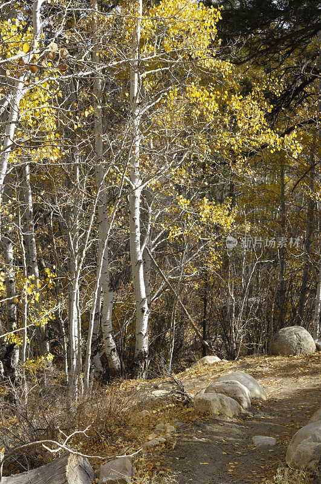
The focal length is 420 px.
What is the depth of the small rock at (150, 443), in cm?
434.8
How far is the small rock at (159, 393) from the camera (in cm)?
606.6
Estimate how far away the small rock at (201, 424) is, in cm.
484.4
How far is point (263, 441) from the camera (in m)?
4.578
